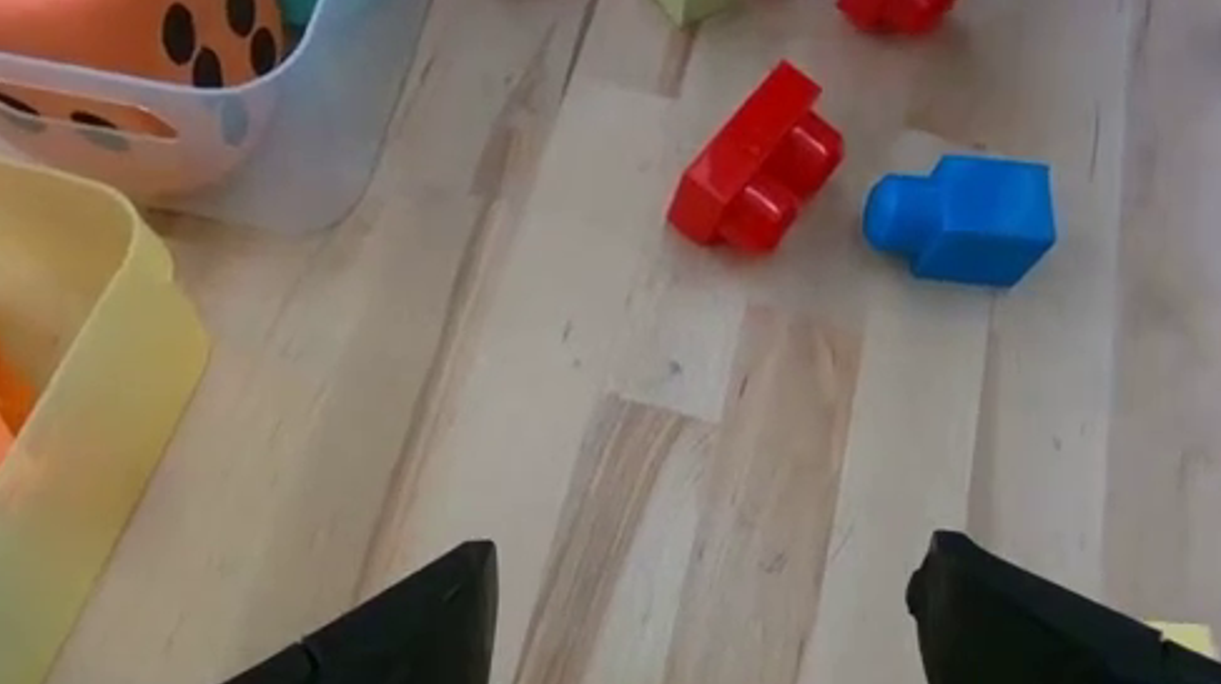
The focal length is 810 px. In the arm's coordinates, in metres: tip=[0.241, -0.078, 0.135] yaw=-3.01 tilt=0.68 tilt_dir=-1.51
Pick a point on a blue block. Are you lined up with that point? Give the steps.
Blue block: pixel (961, 221)
Going straight down, the gripper lands at: (634, 645)
Error right in the image ≈ 0.108 m
Error up in the image ≈ 0.135 m
Image right, in the arm's axes = (cos(yaw), sin(yaw)) = (cos(-3.01), sin(-3.01)) = (-0.991, -0.131)
Image up, in the arm's axes = (-sin(yaw), cos(yaw)) = (0.131, -0.991)
Move = error right × image right + error up × image up = 0.108 × (-0.991, -0.131) + 0.135 × (0.131, -0.991) = (-0.089, -0.148) m
Target = tip + move = (0.241, -0.078) + (-0.089, -0.148) = (0.152, -0.226) m
Distance to move = √((-0.089)² + (-0.148)²) = 0.173 m
Lined up (within 0.02 m)? 0.173 ≥ 0.02, so no
